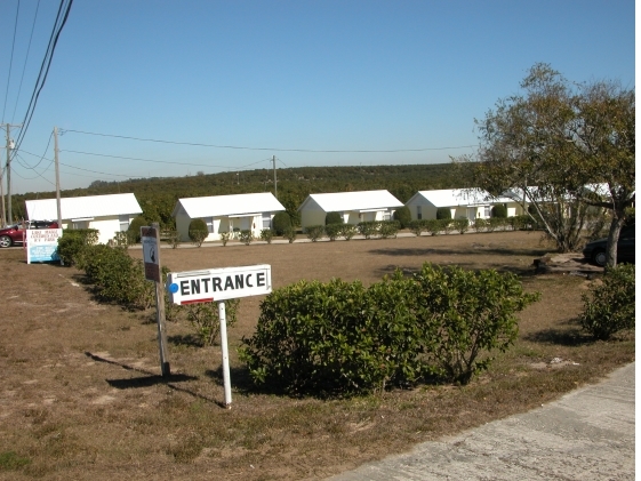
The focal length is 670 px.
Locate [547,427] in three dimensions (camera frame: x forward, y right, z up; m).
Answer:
(5.27, 1.79, -1.48)

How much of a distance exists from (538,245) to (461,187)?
650 centimetres

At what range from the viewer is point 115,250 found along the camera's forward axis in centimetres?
1993

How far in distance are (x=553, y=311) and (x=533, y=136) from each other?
7.43 m

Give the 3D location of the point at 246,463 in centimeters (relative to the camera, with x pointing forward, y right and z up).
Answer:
(485, -54, -162)

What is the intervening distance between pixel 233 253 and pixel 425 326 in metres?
30.6

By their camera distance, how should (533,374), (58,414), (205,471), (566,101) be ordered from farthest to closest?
(566,101) → (533,374) → (58,414) → (205,471)

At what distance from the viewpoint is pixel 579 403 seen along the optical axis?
5.94 metres

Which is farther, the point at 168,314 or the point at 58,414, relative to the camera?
the point at 168,314

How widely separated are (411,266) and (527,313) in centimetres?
1143

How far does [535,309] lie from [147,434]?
10.3 meters

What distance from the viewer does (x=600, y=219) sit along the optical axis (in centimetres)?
2757

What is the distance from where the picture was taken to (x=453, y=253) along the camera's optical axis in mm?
32024

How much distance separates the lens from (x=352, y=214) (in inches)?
2260

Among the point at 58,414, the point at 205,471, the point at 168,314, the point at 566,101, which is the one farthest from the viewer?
the point at 566,101

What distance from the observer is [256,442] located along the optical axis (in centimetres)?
539

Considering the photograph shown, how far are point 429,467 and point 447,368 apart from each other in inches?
124

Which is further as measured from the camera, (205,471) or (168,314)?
(168,314)

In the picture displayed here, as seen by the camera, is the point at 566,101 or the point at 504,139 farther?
the point at 504,139

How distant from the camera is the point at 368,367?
6.66 meters

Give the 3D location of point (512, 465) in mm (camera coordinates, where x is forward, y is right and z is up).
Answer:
(4488, 1287, -1509)

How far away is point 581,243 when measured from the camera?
29537mm

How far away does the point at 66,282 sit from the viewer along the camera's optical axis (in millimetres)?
19406
